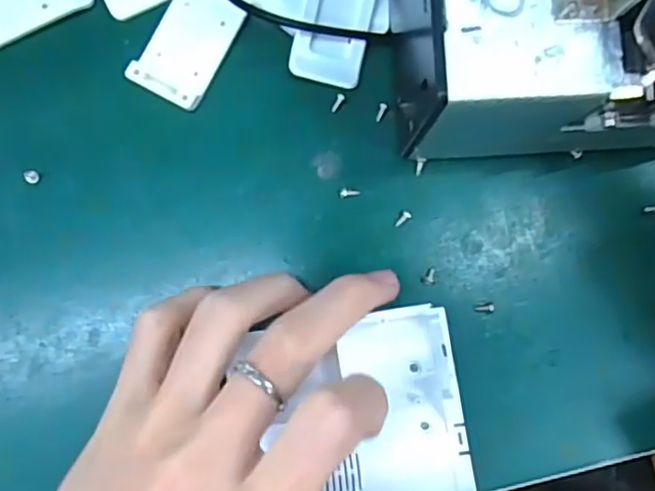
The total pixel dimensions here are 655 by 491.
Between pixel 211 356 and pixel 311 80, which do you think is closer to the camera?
pixel 211 356

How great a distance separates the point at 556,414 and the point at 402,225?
0.301 feet

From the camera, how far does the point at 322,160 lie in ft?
0.79

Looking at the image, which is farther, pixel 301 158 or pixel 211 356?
pixel 301 158

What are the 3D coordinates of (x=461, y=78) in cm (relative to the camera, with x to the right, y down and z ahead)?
(3.6, -4.5, 16.5)

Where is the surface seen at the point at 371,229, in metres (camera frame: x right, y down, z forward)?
(0.017, -0.006, 0.239)

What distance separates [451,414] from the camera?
0.22m

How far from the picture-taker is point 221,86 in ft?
0.79

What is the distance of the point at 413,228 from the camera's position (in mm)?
240

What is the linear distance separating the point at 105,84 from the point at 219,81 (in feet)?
0.15

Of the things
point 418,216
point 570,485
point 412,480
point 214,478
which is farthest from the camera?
point 570,485

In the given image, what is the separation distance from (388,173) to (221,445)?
0.12 metres

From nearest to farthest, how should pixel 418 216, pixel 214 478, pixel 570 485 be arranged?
1. pixel 214 478
2. pixel 418 216
3. pixel 570 485

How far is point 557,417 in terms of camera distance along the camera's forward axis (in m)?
0.23

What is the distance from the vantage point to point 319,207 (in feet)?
0.79

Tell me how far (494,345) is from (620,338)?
0.163ft

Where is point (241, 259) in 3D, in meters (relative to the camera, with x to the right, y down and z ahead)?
(-0.033, 0.005, 0.240)

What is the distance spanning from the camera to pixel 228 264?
0.788 ft

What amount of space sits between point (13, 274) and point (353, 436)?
6.04 inches

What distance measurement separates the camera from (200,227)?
242 millimetres

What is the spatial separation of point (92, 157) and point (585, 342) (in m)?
0.20

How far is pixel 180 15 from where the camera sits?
24.0 centimetres

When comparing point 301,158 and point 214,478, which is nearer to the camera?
point 214,478
